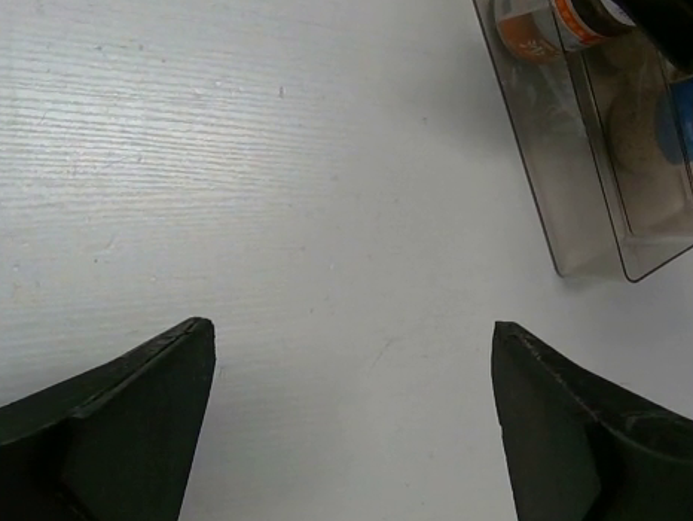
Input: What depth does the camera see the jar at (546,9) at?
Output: The z-distance from the camera to the jar at (546,9) is 32.5 cm.
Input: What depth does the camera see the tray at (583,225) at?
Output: The z-distance from the camera to the tray at (583,225) is 40.6 cm.
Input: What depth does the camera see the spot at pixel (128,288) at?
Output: The z-distance from the camera to the spot at pixel (128,288) is 28.9 cm.
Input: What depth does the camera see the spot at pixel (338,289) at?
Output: The z-distance from the camera to the spot at pixel (338,289) is 33.4 cm.
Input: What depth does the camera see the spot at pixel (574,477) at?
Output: The z-distance from the camera to the spot at pixel (574,477) is 8.6 cm.
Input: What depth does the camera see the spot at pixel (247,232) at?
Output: The z-distance from the camera to the spot at pixel (247,232) is 31.2 cm.
